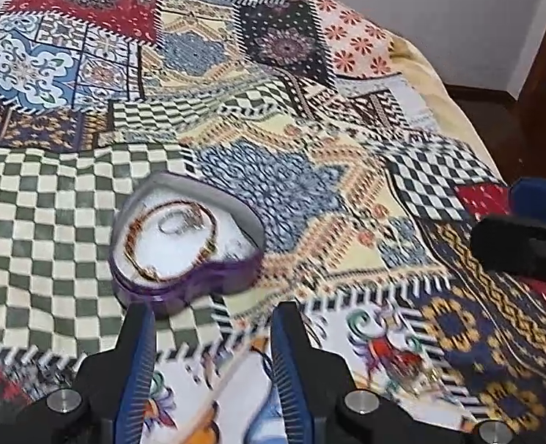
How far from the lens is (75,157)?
339mm

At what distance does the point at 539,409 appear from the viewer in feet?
0.699

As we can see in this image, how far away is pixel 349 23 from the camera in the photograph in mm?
755

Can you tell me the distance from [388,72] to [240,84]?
1.082 feet

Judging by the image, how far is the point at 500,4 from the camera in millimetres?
1731

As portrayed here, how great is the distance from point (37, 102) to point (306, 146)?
0.300m

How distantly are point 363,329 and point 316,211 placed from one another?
0.350 feet

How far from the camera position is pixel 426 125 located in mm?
633

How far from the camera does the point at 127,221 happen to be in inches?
11.08

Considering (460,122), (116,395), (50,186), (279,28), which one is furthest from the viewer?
(279,28)

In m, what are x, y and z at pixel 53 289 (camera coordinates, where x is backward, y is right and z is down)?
(-0.260, -0.137, 0.044)

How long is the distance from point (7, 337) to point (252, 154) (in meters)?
0.250

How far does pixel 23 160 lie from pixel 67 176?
0.138 ft

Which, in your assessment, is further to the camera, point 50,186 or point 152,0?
point 152,0

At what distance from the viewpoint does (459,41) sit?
183.5cm

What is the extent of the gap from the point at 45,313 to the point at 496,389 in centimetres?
27.3

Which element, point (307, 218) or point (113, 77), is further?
point (113, 77)

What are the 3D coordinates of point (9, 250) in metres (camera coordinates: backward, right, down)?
(-0.262, -0.173, 0.021)

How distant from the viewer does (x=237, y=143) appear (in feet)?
1.298

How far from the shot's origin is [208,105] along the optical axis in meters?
0.470

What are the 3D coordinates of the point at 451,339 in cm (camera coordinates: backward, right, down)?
(-26.2, 11.4, 7.4)

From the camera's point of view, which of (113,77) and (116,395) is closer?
(116,395)

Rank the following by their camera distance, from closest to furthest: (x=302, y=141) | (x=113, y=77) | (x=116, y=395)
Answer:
(x=116, y=395)
(x=302, y=141)
(x=113, y=77)
